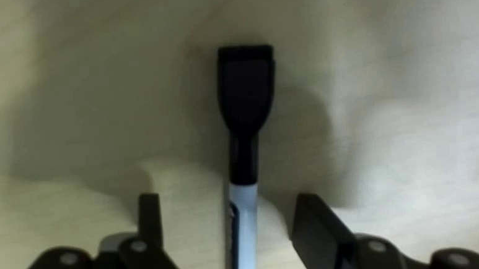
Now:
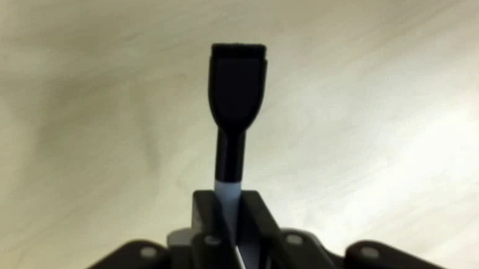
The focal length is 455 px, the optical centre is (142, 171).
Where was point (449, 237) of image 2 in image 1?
out of view
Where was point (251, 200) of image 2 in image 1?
on the gripper
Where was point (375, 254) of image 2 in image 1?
on the gripper
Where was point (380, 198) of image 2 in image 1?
out of view
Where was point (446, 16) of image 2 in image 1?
out of view
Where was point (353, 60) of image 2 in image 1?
out of view
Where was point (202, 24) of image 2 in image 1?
out of view
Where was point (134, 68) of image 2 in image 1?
out of view
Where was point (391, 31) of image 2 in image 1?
out of view
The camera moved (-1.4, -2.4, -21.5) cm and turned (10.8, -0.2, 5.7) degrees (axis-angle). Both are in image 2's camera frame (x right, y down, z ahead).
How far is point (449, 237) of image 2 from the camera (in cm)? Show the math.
Match in image 1: out of view, so can't triangulate
Depth ≈ 36.1 cm
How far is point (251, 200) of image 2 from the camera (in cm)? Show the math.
Match in image 1: it moves with the camera, so can't triangulate
Depth ≈ 15.8 cm
